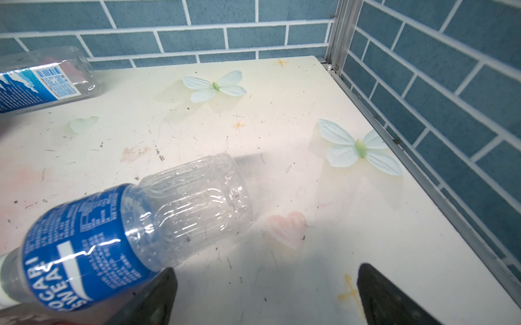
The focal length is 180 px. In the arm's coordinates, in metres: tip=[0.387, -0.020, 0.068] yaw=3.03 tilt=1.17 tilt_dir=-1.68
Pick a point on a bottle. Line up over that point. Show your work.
Bottle: pixel (140, 233)
Spot straight below the gripper: (262, 294)
Offset right in the picture ~ -0.071 m
Offset up in the picture ~ 0.020 m
Picture right, in the arm's axes = (cos(yaw), sin(yaw)) = (cos(3.03), sin(3.03)) = (-0.994, 0.111)
Picture up, in the arm's axes = (-sin(yaw), cos(yaw)) = (-0.111, -0.994)
Move = offset right * picture right + offset up * picture up = -0.071 * (-0.994, 0.111) + 0.020 * (-0.111, -0.994) = (0.068, -0.028) m
New position = tip + move = (0.387, -0.020) + (0.068, -0.028) = (0.455, -0.048) m
Distance to move = sqrt(0.068**2 + (-0.028)**2) = 0.074 m
Lined up before the move (within 0.02 m)? 0.074 >= 0.02, so no
